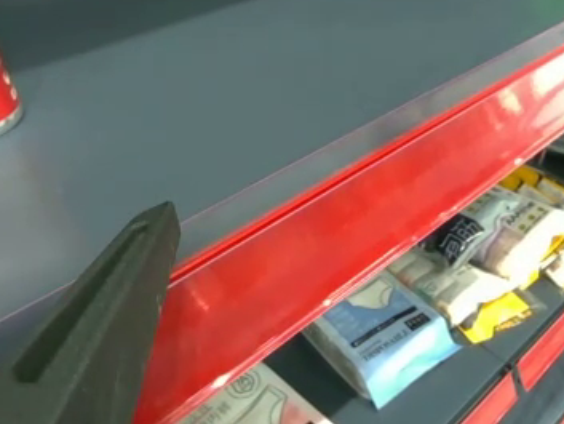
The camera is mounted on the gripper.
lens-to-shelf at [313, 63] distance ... 23.6 cm
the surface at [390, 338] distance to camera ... 54.5 cm
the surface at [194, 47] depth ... 25.9 cm
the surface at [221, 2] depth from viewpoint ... 30.2 cm
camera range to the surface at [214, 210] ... 16.5 cm
